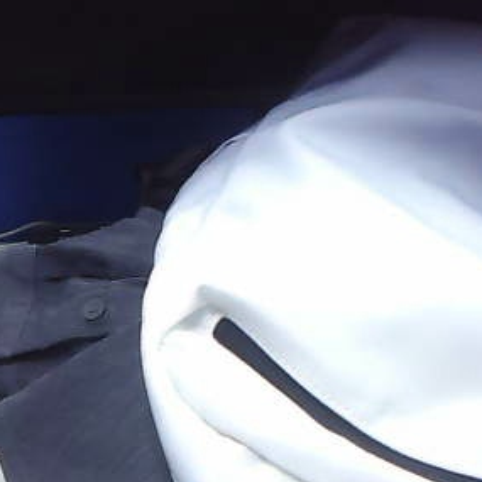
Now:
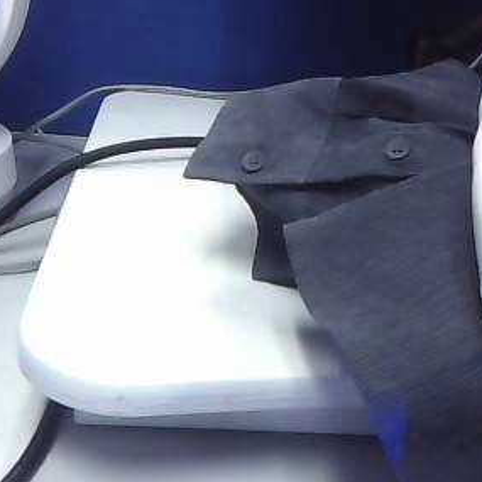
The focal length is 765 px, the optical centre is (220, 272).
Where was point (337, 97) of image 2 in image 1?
[35, 264]
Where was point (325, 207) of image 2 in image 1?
[34, 376]
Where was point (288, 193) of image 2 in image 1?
[0, 367]
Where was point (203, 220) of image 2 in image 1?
out of view
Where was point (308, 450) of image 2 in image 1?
out of view
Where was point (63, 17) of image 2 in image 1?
out of view
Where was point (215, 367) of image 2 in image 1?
out of view
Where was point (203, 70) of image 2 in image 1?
out of view
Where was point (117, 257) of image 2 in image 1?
out of view
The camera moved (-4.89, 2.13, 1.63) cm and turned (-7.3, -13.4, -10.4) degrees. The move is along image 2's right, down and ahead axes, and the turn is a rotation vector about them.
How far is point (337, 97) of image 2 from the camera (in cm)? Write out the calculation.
Match in image 1: (35, 264)
Lens distortion: small
Corrected for the turn = (35, 264) rotated by (7.3, 13.4, 10.4) degrees = (229, 151)
Shift in x = 229 - 337 = -108 px
Pixels from centre = 229 - 220 = 9 px
Depth = (focal length * move right - pixels from centre * move ahead) / shift = (765 * (-4.89) - 9 * 1.63) / (-108) = (-3740.85 - 14.67) / (-108) = -3755.52 / (-108) = 34.8 cm
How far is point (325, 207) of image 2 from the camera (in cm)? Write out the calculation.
Match in image 1: (34, 376)
Lens distortion: small
Corrected for the turn = (34, 376) rotated by (7.3, 13.4, 10.4) degrees = (210, 258)
Shift in x = 210 - 325 = -115 px
Pixels from centre = 210 - 220 = -10 px
Depth = (focal length * move right - pixels from centre * move ahead) / shift = (765 * (-4.89) - (-10) * 1.63) / (-115) = (-3740.85 - (-16.3)) / (-115) = -3724.55 / (-115) = 32.4 cm
